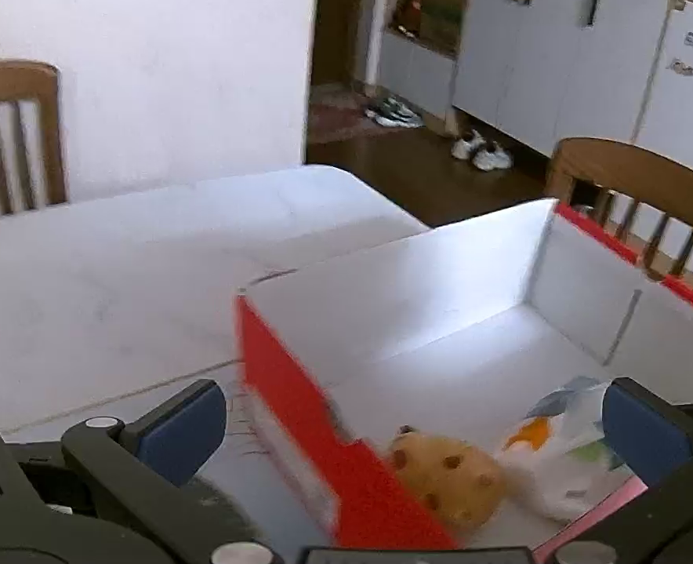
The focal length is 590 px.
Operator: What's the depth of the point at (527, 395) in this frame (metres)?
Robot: 0.427 metres.
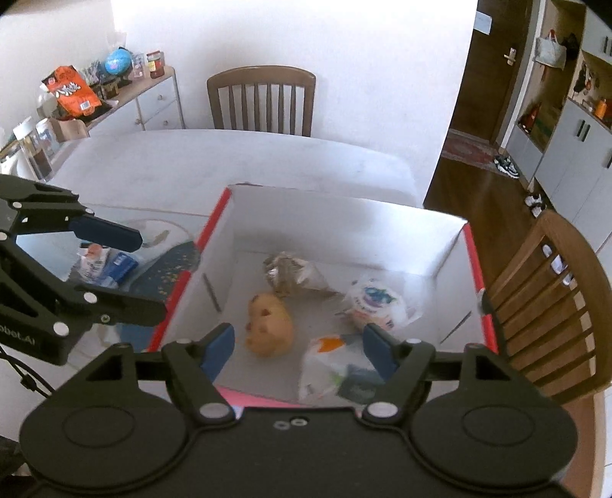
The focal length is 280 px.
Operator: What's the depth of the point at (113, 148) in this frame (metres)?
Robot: 0.614 metres.
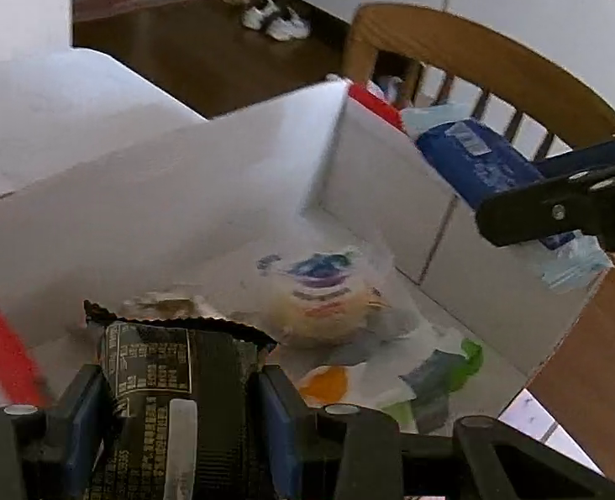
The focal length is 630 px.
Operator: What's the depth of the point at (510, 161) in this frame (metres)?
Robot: 0.238 metres.
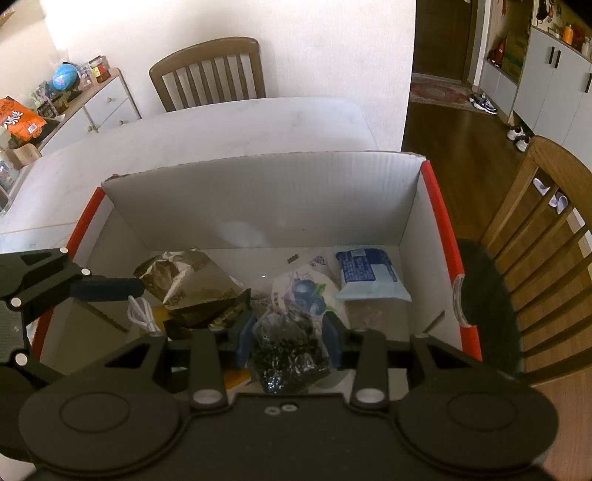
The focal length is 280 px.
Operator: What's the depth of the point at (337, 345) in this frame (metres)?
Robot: 0.100 metres.
